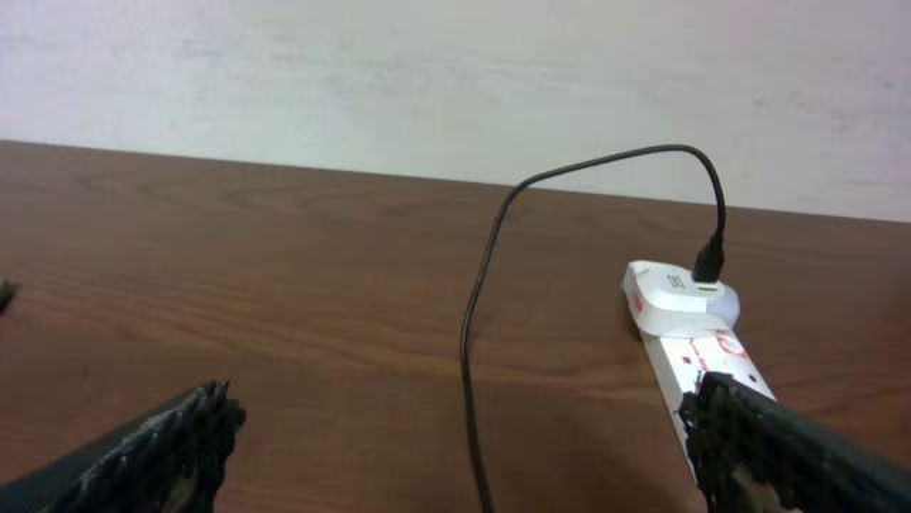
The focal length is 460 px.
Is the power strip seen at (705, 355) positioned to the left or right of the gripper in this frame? right
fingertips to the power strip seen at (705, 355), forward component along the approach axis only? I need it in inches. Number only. 7.2
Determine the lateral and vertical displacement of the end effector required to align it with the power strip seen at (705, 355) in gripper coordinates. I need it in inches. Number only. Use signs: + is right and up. [6.7, -4.7]
